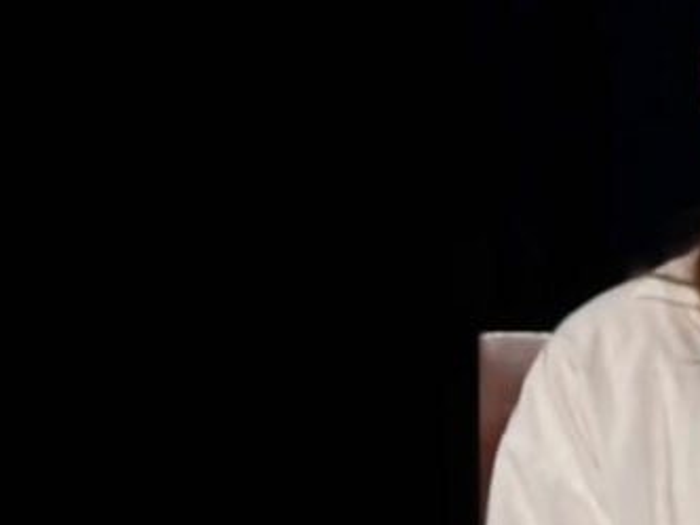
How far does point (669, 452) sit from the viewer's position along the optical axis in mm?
5905

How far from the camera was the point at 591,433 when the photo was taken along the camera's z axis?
593 cm

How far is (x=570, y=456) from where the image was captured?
5.90m

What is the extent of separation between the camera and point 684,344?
601 cm

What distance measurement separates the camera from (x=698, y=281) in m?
6.08

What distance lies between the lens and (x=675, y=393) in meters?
5.94

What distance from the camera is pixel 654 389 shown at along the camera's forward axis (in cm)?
595

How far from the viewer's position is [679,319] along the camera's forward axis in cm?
606
